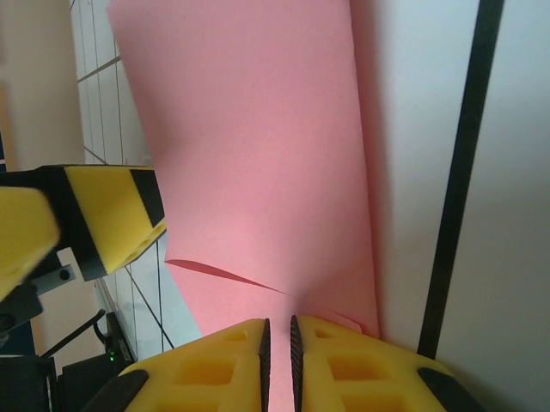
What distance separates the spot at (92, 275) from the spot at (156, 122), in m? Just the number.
0.087
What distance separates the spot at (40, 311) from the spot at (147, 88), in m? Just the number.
0.115
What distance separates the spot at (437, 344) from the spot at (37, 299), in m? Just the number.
0.169
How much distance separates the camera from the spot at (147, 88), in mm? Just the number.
127
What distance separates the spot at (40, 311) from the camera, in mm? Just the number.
156
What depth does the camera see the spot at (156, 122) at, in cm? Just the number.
13.0
